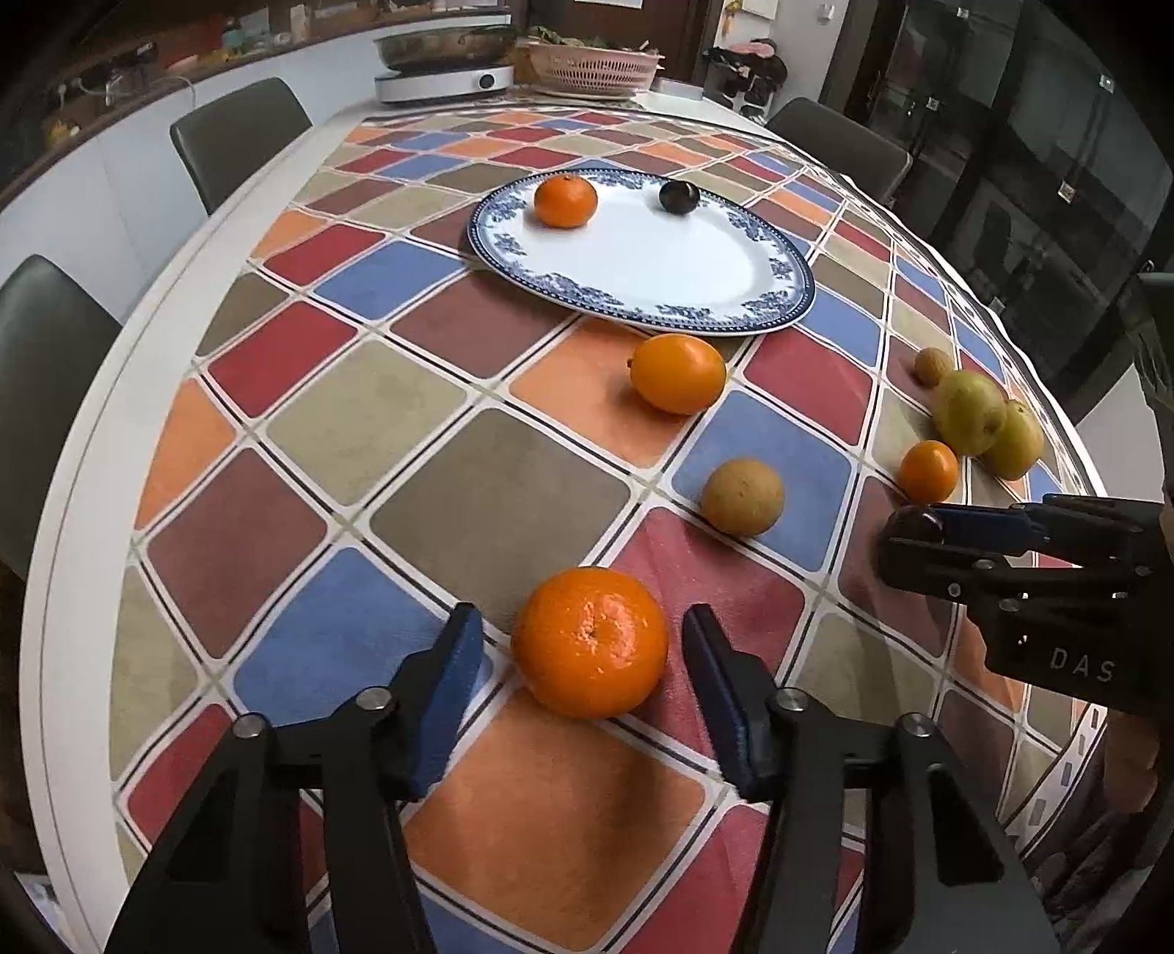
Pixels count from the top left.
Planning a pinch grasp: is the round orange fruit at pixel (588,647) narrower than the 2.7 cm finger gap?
No.

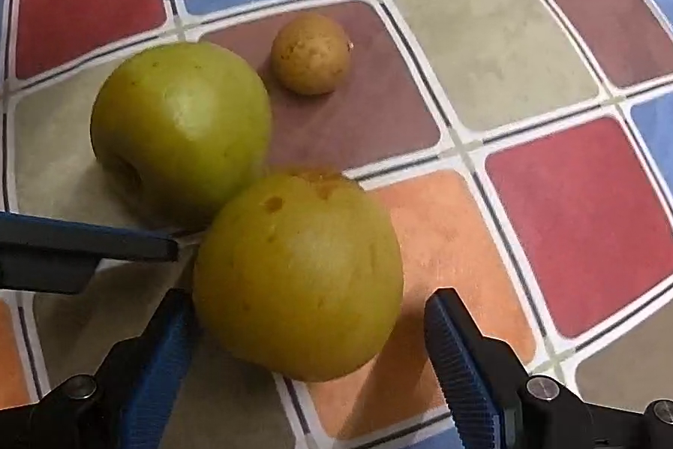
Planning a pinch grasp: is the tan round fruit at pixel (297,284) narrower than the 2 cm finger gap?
No.

